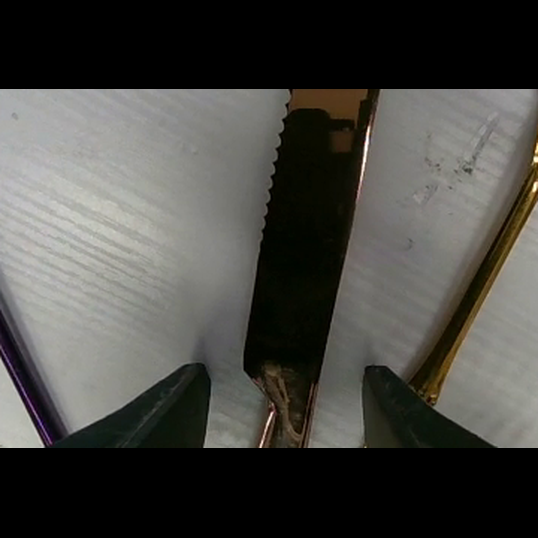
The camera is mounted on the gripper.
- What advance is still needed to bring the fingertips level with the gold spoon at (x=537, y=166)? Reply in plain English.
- About 0.9 inches along the axis.
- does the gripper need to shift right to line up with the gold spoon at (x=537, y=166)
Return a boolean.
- true
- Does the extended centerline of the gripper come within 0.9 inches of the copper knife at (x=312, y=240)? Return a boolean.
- false
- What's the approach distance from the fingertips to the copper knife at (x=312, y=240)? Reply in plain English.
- That'd be 0.5 inches.
